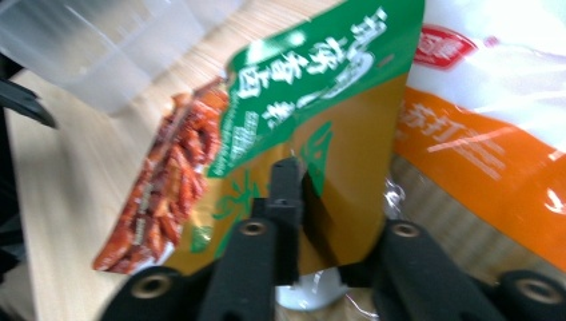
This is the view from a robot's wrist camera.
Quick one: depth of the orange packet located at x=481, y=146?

11.7cm

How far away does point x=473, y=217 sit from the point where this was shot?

11.0cm

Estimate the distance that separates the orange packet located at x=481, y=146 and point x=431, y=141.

1.8cm

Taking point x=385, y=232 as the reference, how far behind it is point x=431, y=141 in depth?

5.8cm

